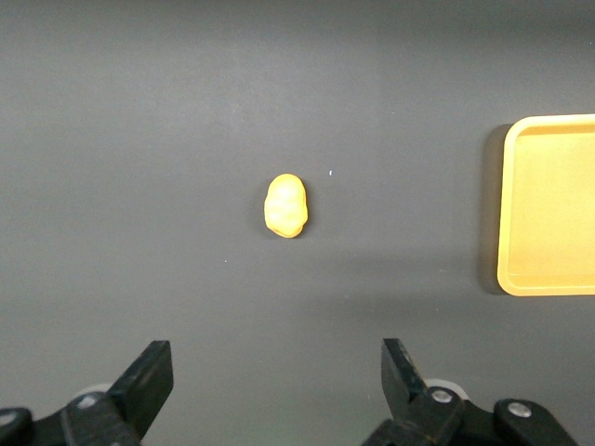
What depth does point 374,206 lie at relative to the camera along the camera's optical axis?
555 mm

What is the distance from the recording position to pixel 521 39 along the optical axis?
19.98 inches

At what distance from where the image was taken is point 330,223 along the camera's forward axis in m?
0.56

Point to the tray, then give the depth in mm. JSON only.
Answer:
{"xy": [507, 224], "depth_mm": 521}

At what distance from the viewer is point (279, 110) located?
538mm

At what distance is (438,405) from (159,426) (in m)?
0.68

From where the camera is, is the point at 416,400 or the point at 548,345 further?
the point at 548,345

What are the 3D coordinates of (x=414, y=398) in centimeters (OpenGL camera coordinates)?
(3.6, -5.4, -11.2)

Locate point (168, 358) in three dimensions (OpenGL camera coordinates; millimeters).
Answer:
(-54, -54, -148)

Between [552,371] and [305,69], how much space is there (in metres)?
0.62

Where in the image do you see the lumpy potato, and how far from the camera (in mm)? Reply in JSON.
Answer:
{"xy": [285, 205], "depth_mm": 511}

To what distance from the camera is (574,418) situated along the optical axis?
0.60 meters

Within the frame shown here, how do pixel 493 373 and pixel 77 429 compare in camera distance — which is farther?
pixel 493 373

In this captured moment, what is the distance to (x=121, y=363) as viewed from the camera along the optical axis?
0.62 m

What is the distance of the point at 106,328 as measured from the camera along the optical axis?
0.61 metres

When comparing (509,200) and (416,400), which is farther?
(509,200)

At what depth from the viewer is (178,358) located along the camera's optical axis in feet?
2.01

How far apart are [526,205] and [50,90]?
0.75 m

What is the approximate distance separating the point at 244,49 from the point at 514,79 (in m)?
0.40
